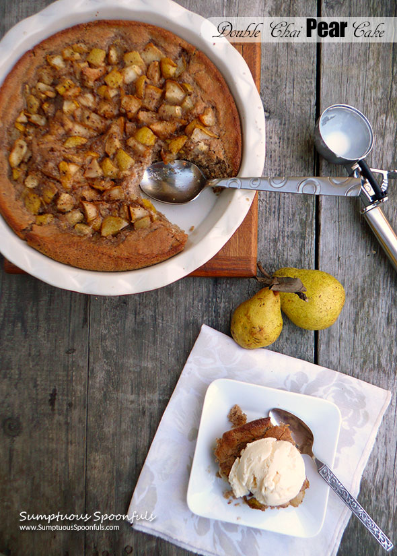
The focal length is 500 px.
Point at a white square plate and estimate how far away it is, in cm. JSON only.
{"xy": [256, 410], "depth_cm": 52.1}
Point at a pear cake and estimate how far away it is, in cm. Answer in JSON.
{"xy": [248, 441], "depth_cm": 49.7}
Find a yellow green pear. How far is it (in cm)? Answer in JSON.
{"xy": [316, 300], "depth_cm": 49.9}
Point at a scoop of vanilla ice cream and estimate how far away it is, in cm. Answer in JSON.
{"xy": [268, 472], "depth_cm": 46.9}
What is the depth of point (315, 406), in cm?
51.2
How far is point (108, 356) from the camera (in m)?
0.537
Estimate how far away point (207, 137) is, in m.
0.457
